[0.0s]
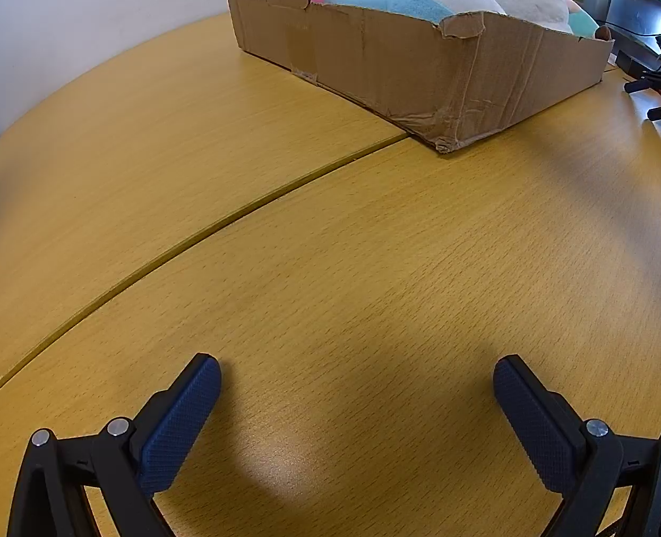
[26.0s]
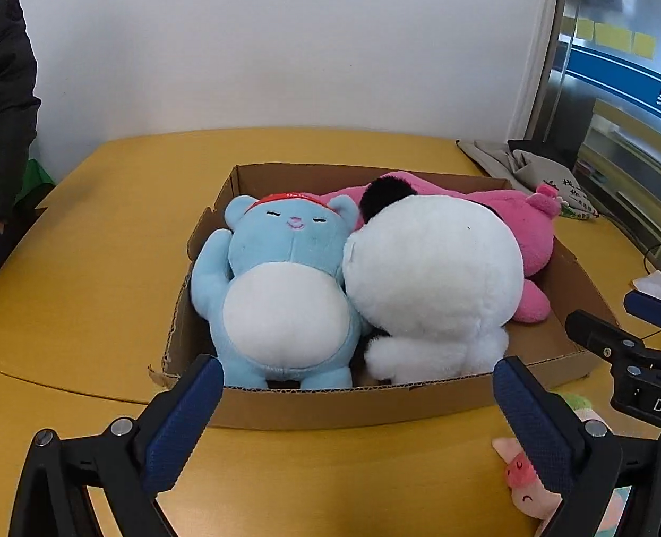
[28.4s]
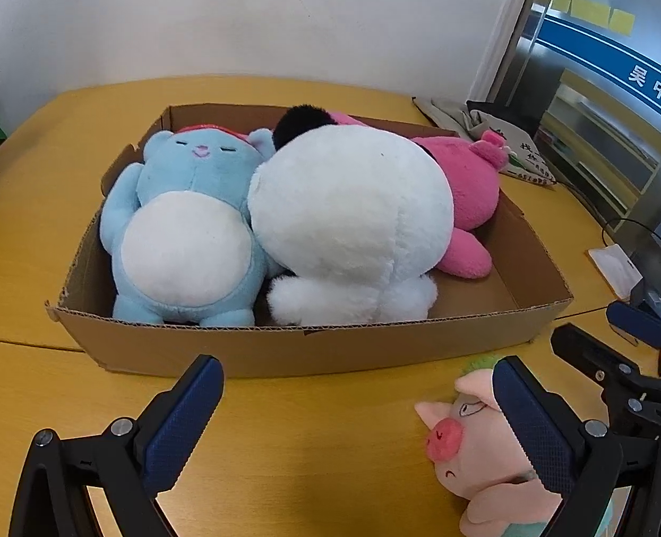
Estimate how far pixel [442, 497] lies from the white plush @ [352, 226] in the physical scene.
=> 8.6in
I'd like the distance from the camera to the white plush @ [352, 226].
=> 7.9in
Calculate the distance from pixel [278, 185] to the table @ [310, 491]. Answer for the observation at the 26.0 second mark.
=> 15.3in
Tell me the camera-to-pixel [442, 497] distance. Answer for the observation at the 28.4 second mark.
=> 7.9in
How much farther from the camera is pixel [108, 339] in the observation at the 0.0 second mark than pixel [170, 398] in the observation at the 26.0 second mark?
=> 2.0in
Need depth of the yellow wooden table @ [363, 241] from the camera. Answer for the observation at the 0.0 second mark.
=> 6.2in
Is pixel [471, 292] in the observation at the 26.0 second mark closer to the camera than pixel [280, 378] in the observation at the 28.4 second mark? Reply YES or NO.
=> YES
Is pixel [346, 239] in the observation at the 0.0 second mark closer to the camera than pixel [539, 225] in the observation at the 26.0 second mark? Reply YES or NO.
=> YES
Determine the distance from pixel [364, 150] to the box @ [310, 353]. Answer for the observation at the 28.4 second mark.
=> 5.6in
